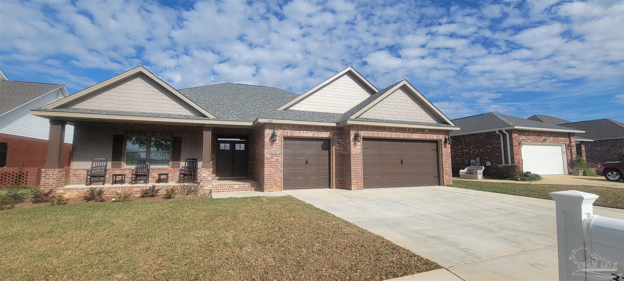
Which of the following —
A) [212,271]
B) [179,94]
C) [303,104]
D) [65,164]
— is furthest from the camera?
[65,164]

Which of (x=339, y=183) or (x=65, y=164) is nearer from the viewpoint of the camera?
(x=339, y=183)

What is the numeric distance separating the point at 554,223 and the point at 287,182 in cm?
840

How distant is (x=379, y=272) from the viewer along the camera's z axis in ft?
11.2

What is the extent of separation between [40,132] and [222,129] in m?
13.3

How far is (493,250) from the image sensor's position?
422 cm

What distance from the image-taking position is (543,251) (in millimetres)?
4164

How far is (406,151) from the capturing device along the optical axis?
12.8 metres

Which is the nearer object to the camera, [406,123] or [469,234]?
[469,234]

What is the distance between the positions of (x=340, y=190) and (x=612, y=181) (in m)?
15.2

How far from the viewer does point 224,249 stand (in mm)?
4121

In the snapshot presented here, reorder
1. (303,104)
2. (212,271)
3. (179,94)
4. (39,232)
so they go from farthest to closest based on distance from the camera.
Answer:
(303,104)
(179,94)
(39,232)
(212,271)

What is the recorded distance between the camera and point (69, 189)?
9336 mm

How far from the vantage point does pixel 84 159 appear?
11.4 meters

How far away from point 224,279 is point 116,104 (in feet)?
33.5

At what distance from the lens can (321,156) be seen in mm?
11852

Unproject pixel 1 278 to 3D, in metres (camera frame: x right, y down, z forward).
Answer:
(-3.82, 1.70, 3.26)

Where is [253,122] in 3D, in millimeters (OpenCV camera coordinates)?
(-2501, -781, 11391)

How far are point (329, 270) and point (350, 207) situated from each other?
4328 millimetres

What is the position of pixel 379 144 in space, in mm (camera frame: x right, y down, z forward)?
(3128, 205, 12250)

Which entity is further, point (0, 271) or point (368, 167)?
point (368, 167)

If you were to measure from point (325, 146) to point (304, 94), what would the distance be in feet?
9.27

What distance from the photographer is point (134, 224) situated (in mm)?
5590
